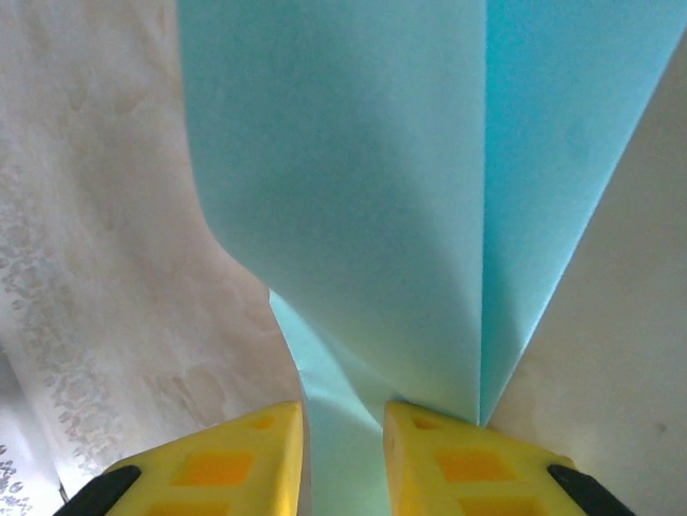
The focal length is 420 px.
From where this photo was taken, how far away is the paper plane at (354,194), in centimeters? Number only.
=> 7.4
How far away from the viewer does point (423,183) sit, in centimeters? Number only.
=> 6.6
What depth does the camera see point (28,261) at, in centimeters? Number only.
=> 28.4
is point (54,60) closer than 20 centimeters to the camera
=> Yes.
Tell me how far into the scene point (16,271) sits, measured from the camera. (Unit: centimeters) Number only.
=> 49.4
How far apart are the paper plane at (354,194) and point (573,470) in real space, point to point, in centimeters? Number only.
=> 5.5
